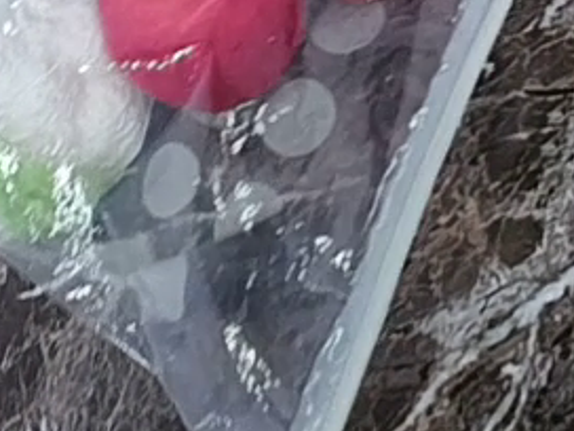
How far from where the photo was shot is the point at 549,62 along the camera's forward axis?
218mm

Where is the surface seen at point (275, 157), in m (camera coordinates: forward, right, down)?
(0.262, -0.004, -0.021)

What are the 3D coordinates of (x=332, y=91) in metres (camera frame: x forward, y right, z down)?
(0.258, 0.016, -0.044)

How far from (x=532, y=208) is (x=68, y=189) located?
0.16 m

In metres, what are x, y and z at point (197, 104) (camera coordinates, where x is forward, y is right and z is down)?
(0.246, -0.031, -0.037)

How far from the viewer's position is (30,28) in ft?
0.84

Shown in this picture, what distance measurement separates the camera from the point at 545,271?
0.654 ft

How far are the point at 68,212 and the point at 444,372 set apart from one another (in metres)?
0.14

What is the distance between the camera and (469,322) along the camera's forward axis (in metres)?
0.21

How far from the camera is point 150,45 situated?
22.9 centimetres

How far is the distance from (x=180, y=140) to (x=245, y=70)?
0.06 metres

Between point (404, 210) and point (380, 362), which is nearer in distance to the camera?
point (404, 210)

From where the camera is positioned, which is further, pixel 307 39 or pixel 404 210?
pixel 307 39

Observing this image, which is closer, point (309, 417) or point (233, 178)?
point (309, 417)

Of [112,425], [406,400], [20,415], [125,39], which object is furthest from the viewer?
[20,415]

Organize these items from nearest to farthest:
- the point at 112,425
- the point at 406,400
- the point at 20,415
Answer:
the point at 406,400 → the point at 112,425 → the point at 20,415

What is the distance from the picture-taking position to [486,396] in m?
0.20

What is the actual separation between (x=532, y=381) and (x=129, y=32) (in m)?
0.17

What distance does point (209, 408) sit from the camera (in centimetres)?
24.3

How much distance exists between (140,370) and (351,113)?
12.3 centimetres

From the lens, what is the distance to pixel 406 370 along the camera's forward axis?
21.2 cm

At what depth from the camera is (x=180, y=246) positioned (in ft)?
0.89

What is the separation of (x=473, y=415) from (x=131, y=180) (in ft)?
0.55
